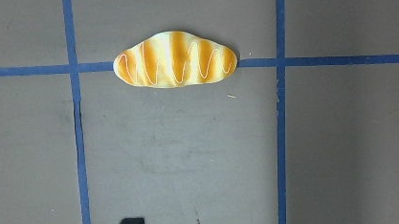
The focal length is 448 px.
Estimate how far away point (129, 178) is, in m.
0.537
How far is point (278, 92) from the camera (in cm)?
51.9
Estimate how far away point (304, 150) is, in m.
0.531
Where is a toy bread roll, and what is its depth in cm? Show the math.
Pixel: (175, 60)
Endpoints: (115, 59), (236, 59)
Apparent size = 236 - 115 = 121 px
Actual size: about 13.4 cm
Depth = focal length * actual size / apparent size = 448 * 13.4 / 121 = 49.6 cm
